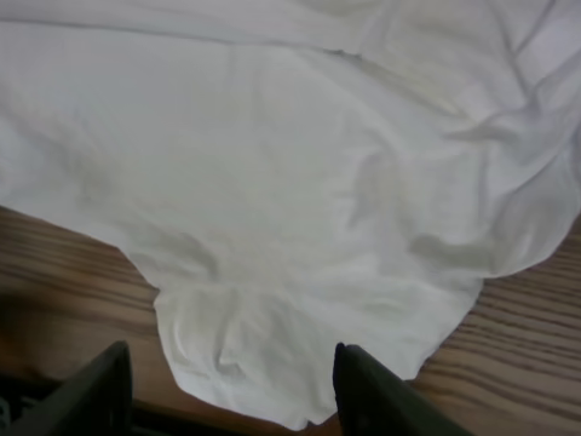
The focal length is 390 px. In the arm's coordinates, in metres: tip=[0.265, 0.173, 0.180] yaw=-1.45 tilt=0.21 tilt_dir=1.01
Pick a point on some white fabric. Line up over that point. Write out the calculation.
White fabric: at (314, 185)
Where the gripper would land: (289, 188)
Error right in the image ≈ 0.017 m
Error up in the image ≈ 0.003 m
Image right, in the arm's axes = (cos(yaw), sin(yaw)) = (cos(-1.45), sin(-1.45)) = (0.121, -0.993)
Image up, in the arm's axes = (-sin(yaw), cos(yaw)) = (0.993, 0.121)
Move = error right × image right + error up × image up = 0.017 × (0.121, -0.993) + 0.003 × (0.993, 0.121) = (0.005, -0.017) m
Goal = tip + move = (0.265, 0.173) + (0.005, -0.017) = (0.270, 0.156) m
Length of the move = √(0.005² + (-0.017)²) = 0.018 m
Already lined up (within 0.02 m)? 0.018 < 0.02, so yes
